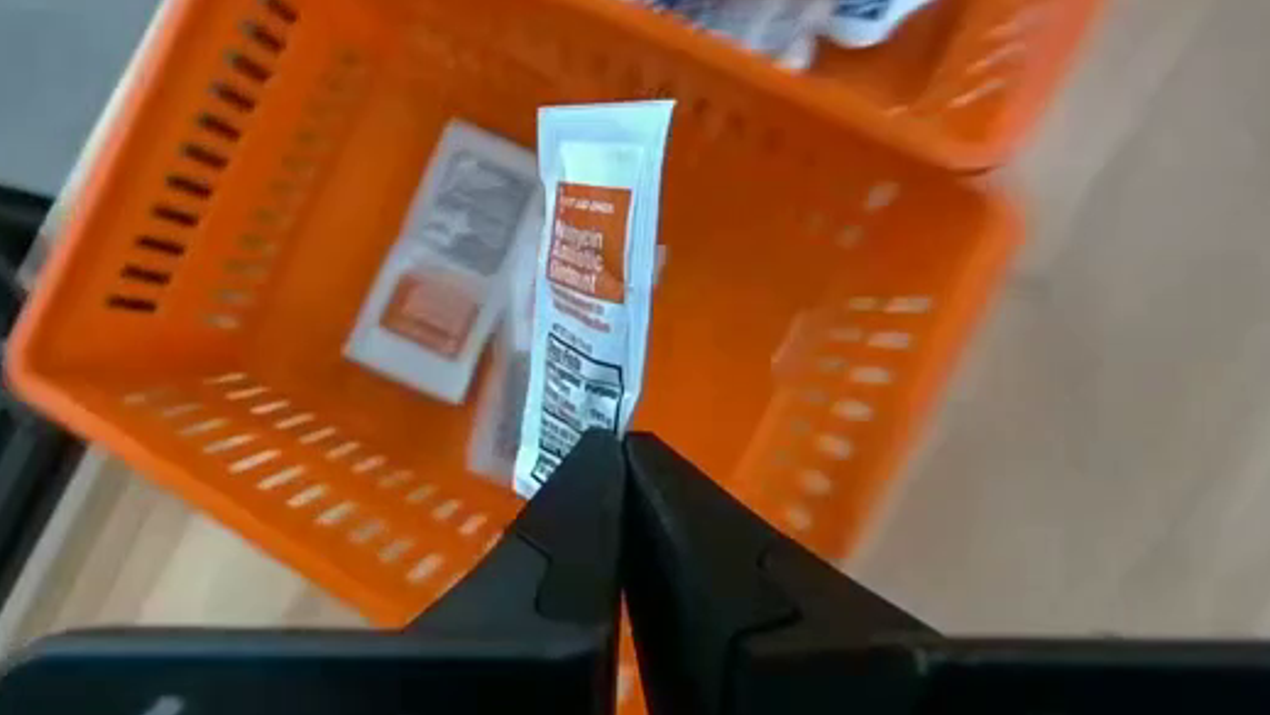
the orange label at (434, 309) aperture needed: 2 centimeters
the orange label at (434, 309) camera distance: 19 centimeters
